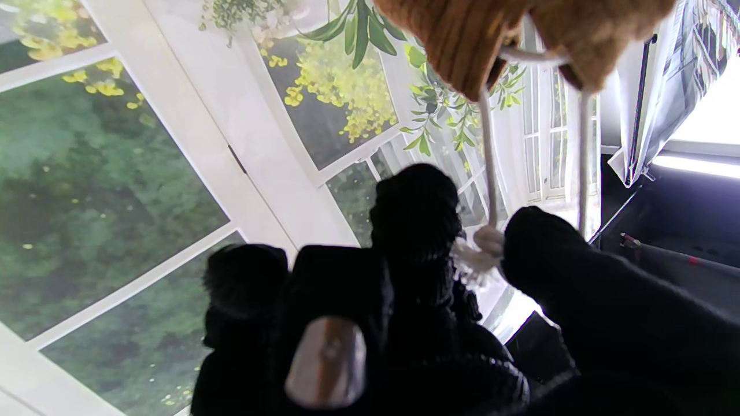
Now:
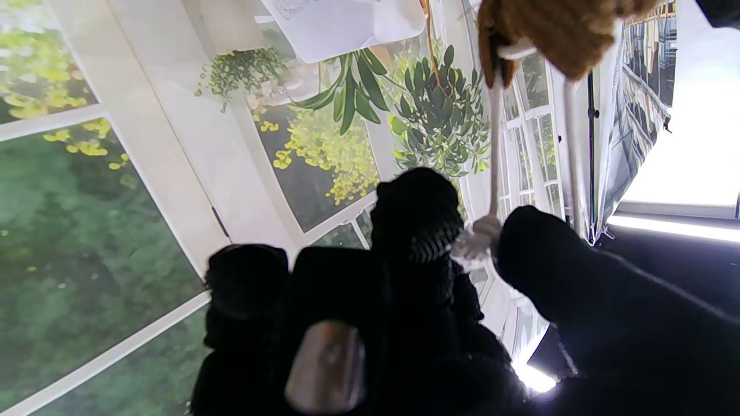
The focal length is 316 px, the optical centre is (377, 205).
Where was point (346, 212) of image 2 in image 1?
[360, 151]
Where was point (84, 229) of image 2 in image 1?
[113, 165]
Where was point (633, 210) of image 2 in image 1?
[682, 150]
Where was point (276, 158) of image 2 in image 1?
[287, 95]
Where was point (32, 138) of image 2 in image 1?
[53, 80]
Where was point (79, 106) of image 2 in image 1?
[90, 46]
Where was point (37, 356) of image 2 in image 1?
[92, 274]
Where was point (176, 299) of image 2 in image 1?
[204, 229]
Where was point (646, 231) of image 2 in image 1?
[693, 173]
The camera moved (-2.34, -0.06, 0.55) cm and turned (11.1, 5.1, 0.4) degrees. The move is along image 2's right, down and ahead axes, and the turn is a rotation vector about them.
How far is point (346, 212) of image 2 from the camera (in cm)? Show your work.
Match in image 1: (360, 151)
Lens distortion: small
With the camera's turn undone = (360, 151) rotated by (-11.1, -5.1, -0.4) degrees = (332, 213)
Shift in x = 332 - 346 = -14 px
Pixels from centre = 332 - 377 = -45 px
Depth = (focal length * move right - pixels from centre * move ahead) / shift = (316 * (-2.34) - (-45) * 0.55) / (-14) = (-739.44 - (-24.75)) / (-14) = -714.69 / (-14) = 51.0 cm
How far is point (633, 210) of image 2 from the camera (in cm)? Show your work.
Match in image 1: (682, 150)
Lens distortion: small
With the camera's turn undone = (682, 150) rotated by (-11.1, -5.1, -0.4) degrees = (628, 212)
Shift in x = 628 - 633 = -5 px, too small to triangulate
Depth ≈ 325.8 cm
